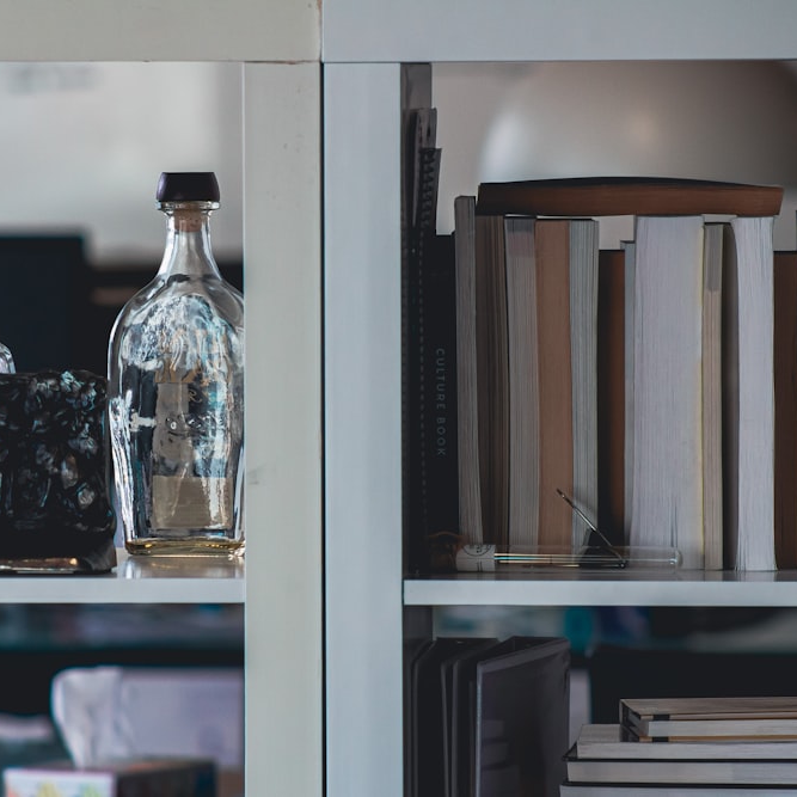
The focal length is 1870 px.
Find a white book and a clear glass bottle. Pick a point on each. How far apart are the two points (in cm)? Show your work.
White book: pixel (667, 386), depth ≈ 120.8 cm
Clear glass bottle: pixel (179, 391), depth ≈ 126.9 cm
Gap in the image plane ≈ 31.8 cm
Depth gap = 126.9 − 120.8 = 6.1 cm
Total distance = √(gap in the image plane² + depth gap²) = √(31.8² + 6.1²) = 32.4 cm
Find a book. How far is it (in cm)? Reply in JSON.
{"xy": [427, 356], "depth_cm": 121.9}
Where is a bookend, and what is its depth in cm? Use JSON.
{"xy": [19, 476], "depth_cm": 122.5}
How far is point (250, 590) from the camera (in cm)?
114.2
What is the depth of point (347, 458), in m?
1.133
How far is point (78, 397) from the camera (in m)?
1.231
